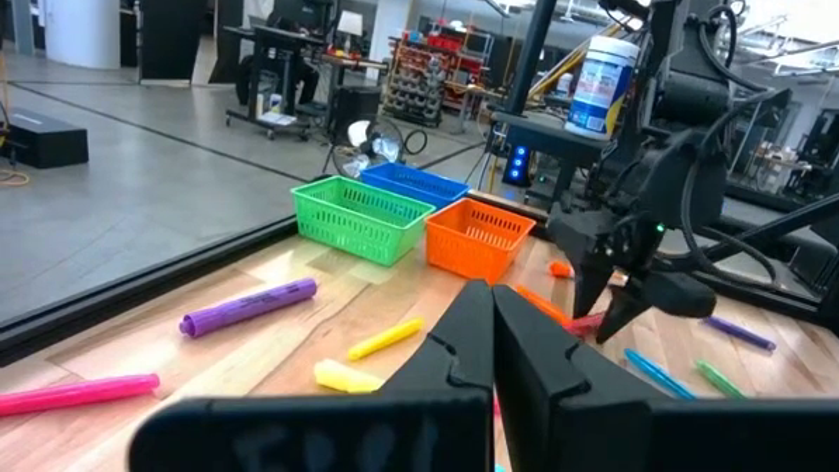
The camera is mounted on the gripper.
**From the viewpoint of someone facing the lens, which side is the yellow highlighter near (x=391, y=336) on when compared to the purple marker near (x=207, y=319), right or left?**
Left

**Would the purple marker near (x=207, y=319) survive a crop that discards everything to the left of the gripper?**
No

